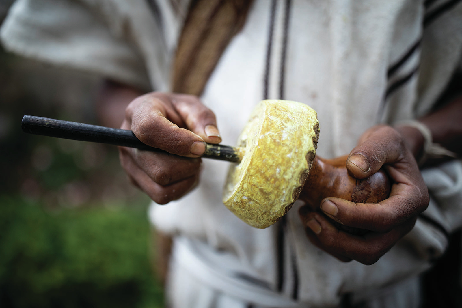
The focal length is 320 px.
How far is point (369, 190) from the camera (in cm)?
25.7
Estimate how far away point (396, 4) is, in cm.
29.6
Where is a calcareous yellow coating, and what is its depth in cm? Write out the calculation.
Position in the image: (271, 161)
Opposite edges: (247, 222), (295, 101)
Span in pixels = √((295 - 247)² + (222 - 101)²) = 130 px
True span ≈ 10.2 cm
Distance from the camera = focal length · true span / span in pixels = 320 · 10.2 / 130 = 25.1 cm
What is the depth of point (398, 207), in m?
0.25
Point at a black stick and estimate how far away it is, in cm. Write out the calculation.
Position in the image: (108, 136)
Opposite edges: (22, 123), (240, 158)
Span in pixels = √((240 - 22)² + (158 - 123)²) = 221 px
True span ≈ 17.1 cm
Distance from the camera = focal length · true span / span in pixels = 320 · 17.1 / 221 = 24.8 cm
